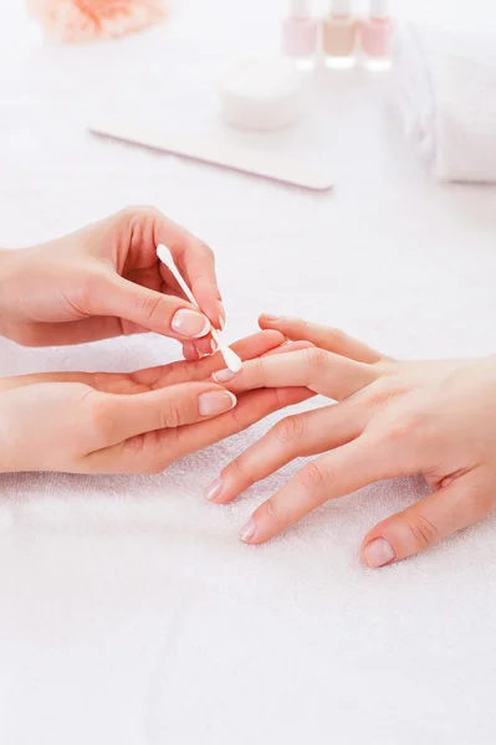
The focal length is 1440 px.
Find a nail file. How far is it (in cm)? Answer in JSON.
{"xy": [216, 153], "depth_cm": 95.9}
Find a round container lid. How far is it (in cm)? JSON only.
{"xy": [260, 93], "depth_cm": 98.3}
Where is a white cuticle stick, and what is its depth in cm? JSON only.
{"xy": [192, 298], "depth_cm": 73.7}
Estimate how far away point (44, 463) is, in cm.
67.9
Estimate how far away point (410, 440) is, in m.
0.675
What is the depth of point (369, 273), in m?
0.842
